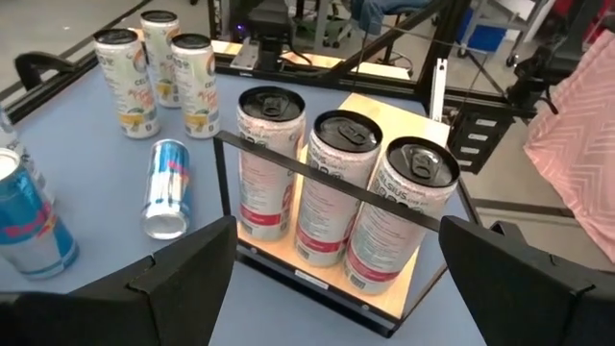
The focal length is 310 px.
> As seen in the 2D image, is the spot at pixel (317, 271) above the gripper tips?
no
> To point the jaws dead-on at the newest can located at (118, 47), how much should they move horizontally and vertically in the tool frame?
10.1 inches to the left, then 3.0 inches up
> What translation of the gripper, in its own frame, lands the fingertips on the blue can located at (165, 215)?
6.8 inches to the left, then 4.1 inches down, then 8.3 inches forward
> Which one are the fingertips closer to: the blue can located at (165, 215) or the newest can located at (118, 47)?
the blue can
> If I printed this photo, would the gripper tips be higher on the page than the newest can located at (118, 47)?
no
